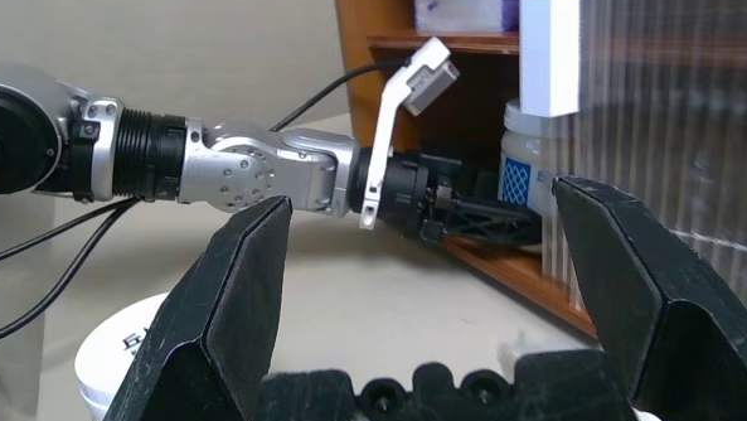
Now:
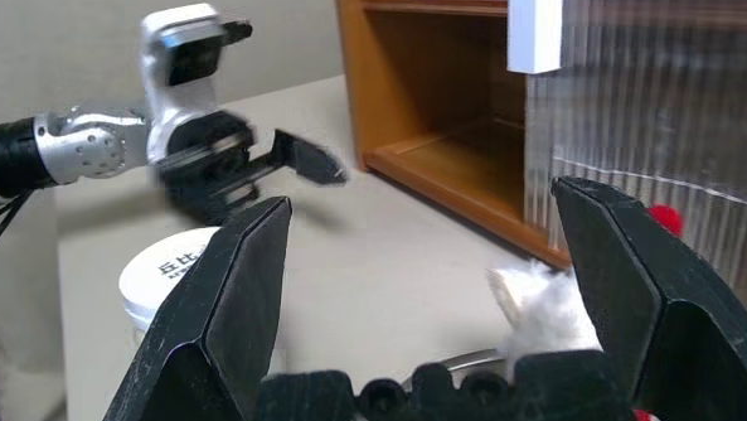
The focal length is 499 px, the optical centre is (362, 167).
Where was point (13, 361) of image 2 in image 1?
[14, 403]
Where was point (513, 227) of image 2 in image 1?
[530, 282]
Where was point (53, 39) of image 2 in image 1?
[67, 77]
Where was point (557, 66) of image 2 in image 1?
[575, 107]
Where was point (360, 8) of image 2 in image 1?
[366, 46]
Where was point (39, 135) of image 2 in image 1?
moved
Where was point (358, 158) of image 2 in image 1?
hidden
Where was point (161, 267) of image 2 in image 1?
[126, 340]
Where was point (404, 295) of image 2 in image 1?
[410, 359]
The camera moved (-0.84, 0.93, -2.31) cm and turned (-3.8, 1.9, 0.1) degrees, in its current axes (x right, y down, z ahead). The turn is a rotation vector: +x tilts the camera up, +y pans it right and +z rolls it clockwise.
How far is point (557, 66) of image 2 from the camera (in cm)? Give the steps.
Match in image 1: (575, 107)
Lens distortion: small
Without the rotation = (575, 107) rotated by (3.8, -1.9, -0.1) degrees = (558, 74)
Shift in y = 74 - 66 = 8 px, too small to triangulate
Depth: about 25.6 cm
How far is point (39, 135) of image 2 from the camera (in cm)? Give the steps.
Match in image 1: it moved, so can't triangulate
Depth: about 36.2 cm
